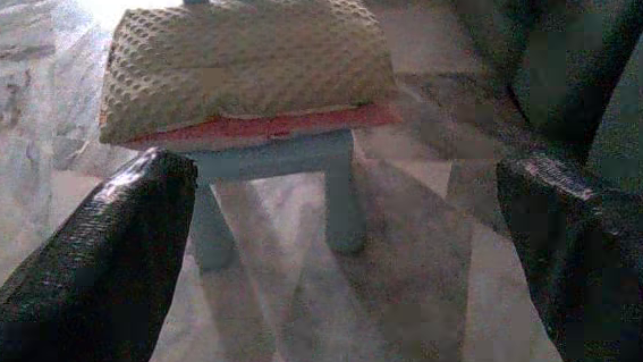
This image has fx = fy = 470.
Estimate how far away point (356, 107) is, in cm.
65.1
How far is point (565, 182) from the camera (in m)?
0.081
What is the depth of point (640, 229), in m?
0.067
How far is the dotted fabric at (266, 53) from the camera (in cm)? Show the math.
Physical size ≈ 41.6 cm
Endpoints: (104, 79), (382, 36)
Size in the image = √((382 - 104)² + (79 - 36)²) = 281 px
Distance from the camera = focal length · physical size / size in the image = 470 · 41.6 / 281 = 69.6 cm
